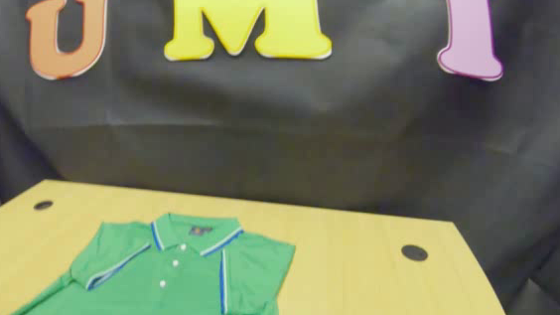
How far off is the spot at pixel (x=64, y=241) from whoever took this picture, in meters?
0.496

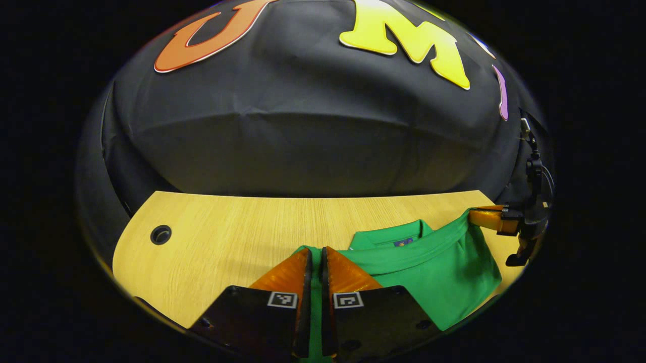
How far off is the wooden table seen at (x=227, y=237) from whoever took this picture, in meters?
0.197

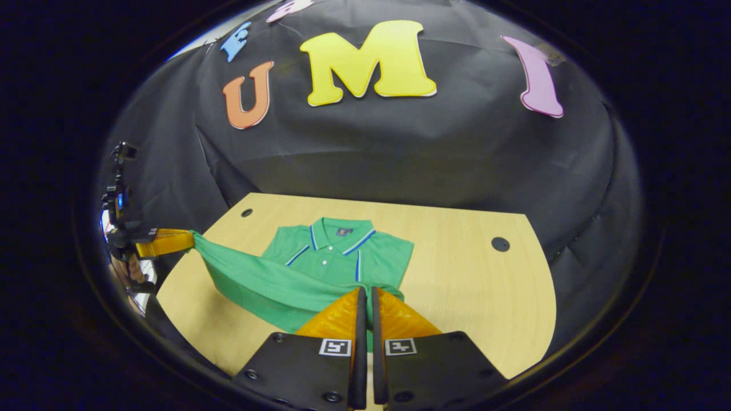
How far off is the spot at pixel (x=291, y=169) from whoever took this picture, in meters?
0.596

